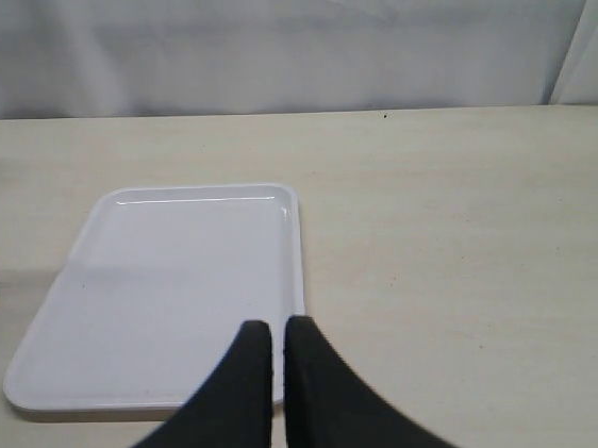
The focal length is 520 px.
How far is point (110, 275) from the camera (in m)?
0.428
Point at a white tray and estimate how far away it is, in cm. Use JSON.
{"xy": [164, 276], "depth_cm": 42.4}
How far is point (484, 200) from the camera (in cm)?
50.0
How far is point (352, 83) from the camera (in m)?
0.674
